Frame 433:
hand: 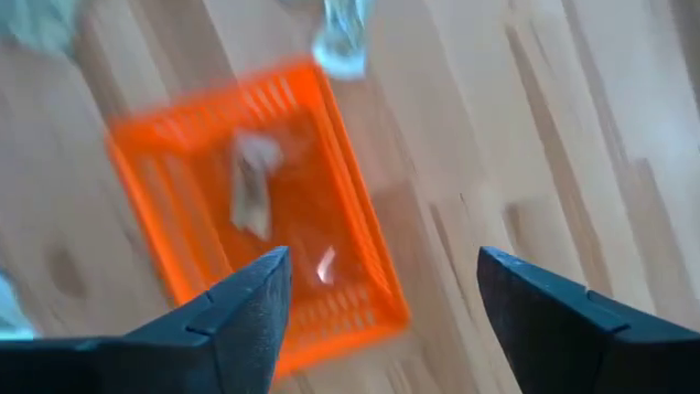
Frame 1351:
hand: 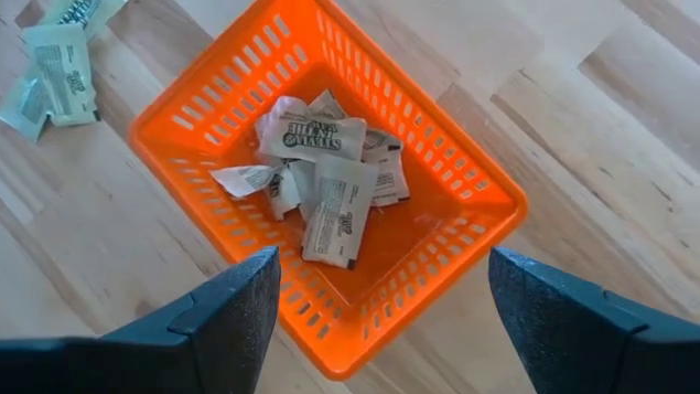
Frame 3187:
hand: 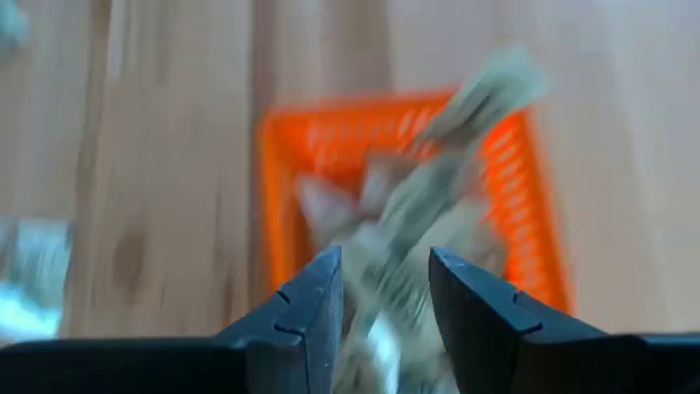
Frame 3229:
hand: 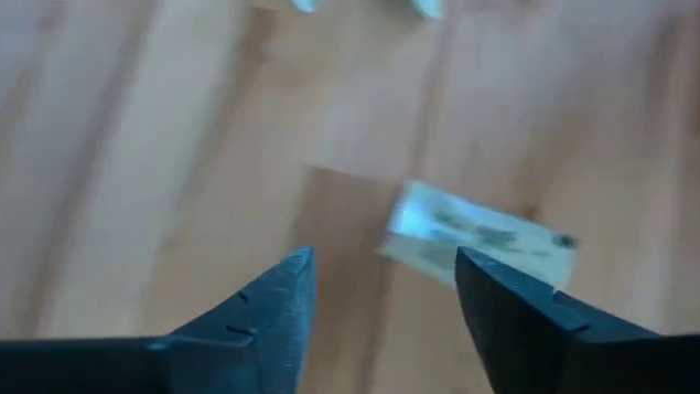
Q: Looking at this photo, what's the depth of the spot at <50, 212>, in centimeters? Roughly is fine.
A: 16
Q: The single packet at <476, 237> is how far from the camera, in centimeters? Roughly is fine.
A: 13
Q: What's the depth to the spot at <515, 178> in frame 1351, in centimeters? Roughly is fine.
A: 20
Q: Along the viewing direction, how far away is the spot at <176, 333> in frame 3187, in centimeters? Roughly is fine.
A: 19
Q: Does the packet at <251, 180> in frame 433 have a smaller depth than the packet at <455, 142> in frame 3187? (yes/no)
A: no
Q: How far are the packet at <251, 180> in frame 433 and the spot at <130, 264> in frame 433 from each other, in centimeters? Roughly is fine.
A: 10
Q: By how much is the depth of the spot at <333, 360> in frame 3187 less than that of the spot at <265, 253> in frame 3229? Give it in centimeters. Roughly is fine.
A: 5
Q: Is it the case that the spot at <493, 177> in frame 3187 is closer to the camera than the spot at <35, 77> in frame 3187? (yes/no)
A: yes
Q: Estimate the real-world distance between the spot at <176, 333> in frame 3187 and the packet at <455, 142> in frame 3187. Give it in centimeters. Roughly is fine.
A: 17
